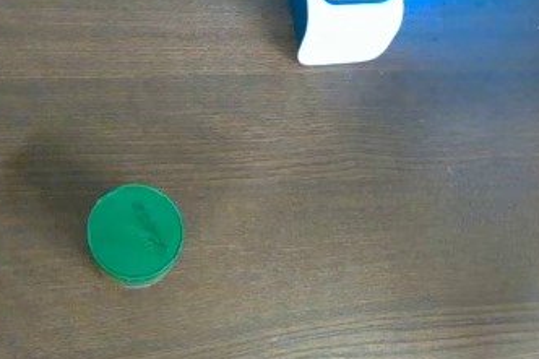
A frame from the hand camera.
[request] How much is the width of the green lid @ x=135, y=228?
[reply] Roughly 64 millimeters.
